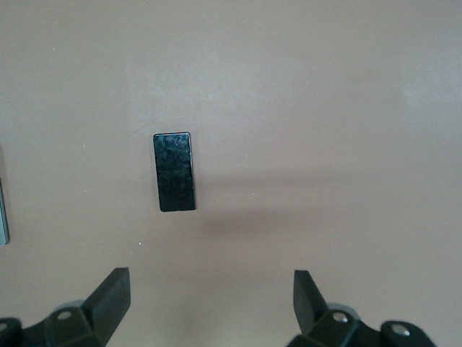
What's the left-right separation from the fingertips to the phone at (172,147)?
[1] right 0.106m
[2] left 0.106m
Answer: 2
To line the tool tip up with the phone at (172,147), do you move up or down in the image?
[1] up
[2] down
Answer: 1
Distance of the phone at (172,147) from the lens?
[1] 1.747m
[2] 0.815m
[3] 1.193m
[4] 0.557m
Answer: 4
